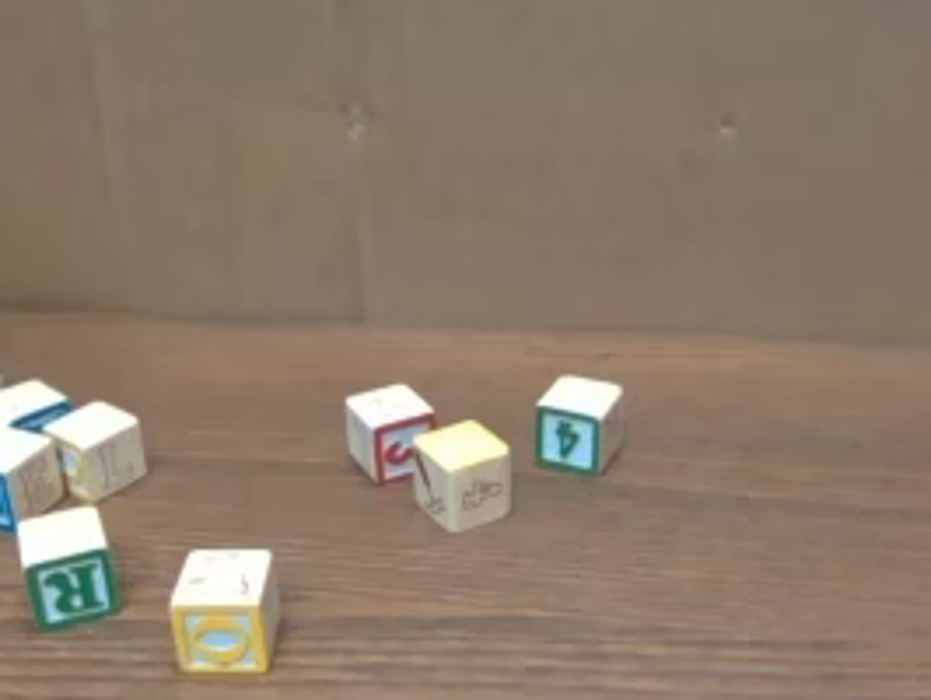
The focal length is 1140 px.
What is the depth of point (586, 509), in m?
0.464
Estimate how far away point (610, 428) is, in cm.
48.5
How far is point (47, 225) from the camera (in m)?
0.672
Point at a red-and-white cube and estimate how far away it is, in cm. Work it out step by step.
Pixel: (386, 414)
Opposite edges: (392, 386), (392, 477)
Apparent span = 477 − 386 = 91 px
Actual span ≈ 4.0 cm
Distance = focal length × actual span ÷ apparent span = 1140 × 4.0 ÷ 91 = 50.1 cm
